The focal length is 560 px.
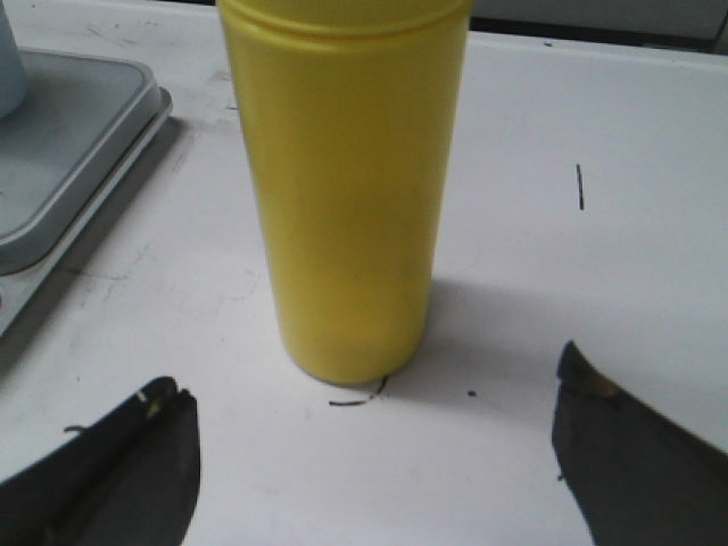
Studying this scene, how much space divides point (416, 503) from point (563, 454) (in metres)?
0.097

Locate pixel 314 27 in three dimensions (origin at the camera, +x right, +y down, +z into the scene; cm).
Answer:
(-1.0, -4.8, 11.7)

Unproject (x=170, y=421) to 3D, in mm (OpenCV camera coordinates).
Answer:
(-35, 29, 103)

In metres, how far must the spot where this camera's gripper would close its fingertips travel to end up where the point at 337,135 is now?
0.065

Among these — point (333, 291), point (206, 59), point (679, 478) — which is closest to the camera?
point (679, 478)

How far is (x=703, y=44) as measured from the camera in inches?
16.06

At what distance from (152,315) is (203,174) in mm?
97

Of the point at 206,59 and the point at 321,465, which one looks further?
the point at 206,59

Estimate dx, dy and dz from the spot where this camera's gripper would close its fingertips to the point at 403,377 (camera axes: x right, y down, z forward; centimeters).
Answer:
(1.4, 1.6, 11.1)

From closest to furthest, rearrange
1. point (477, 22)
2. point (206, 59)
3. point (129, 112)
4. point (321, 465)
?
point (321, 465) < point (129, 112) < point (206, 59) < point (477, 22)

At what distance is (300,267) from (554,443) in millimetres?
92

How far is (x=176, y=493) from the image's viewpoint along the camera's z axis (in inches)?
4.16

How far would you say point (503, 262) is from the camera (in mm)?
271

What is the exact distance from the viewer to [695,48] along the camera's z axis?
0.411m

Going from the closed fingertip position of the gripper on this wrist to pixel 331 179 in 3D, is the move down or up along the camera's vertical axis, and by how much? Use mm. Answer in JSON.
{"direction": "up", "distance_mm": 53}

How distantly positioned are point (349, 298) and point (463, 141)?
0.185 meters

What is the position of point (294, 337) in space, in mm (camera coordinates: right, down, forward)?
(-26, 30, 216)

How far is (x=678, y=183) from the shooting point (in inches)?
12.23

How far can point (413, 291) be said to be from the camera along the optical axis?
7.79 inches

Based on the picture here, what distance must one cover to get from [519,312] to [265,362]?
0.371 feet

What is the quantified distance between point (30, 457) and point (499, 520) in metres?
0.167

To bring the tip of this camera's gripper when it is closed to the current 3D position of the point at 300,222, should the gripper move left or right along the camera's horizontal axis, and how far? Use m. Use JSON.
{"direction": "left", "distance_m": 0.020}

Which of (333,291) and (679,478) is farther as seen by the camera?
(333,291)

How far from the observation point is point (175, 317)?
9.69 inches

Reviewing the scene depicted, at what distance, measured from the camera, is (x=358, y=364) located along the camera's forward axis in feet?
0.703

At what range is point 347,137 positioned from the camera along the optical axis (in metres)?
0.135

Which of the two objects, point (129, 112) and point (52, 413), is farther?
point (129, 112)
